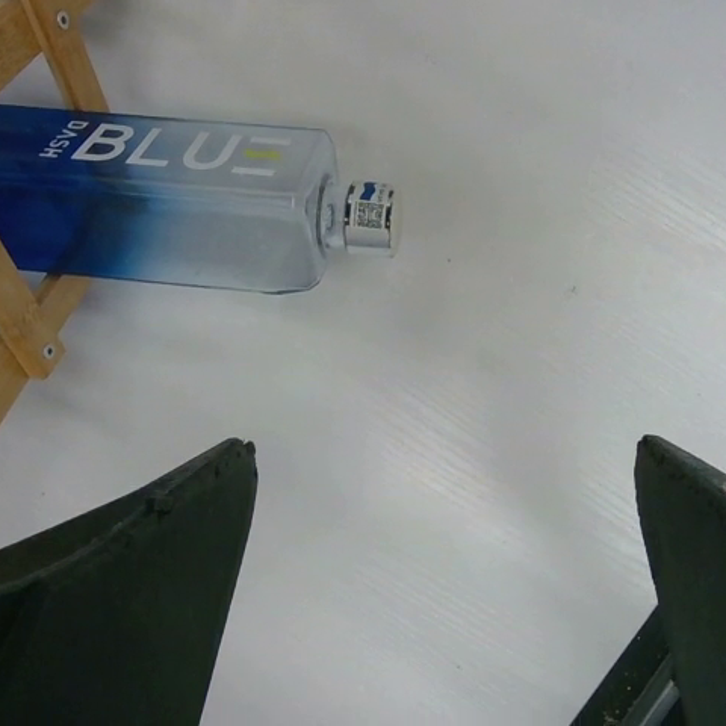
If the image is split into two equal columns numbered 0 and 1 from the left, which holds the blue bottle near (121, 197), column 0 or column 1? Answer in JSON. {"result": "column 0"}
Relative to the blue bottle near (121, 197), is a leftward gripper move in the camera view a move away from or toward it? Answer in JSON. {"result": "toward"}
